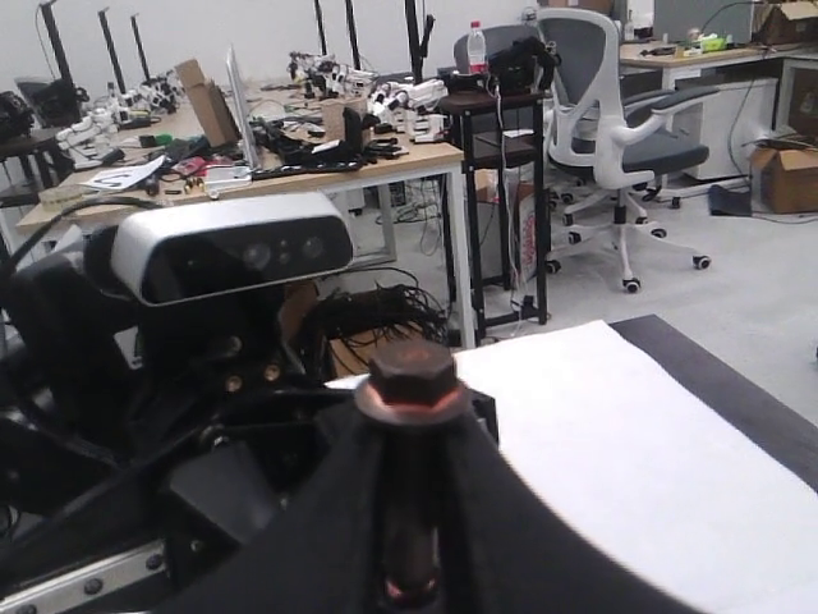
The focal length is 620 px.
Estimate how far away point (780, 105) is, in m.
3.194
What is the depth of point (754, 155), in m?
3.067
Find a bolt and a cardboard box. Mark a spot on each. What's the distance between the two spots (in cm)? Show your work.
Bolt: at (413, 371), depth ≈ 10.5 cm
Cardboard box: at (785, 175), depth ≈ 280.1 cm
Offset in the image plane ≈ 173.0 cm
Depth offset = 280.1 - 10.5 = 269.6 cm
Distance = √(offset in the image plane² + depth offset²) = √(173.0² + 269.6²) = 320.3 cm
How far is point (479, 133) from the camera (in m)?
2.157
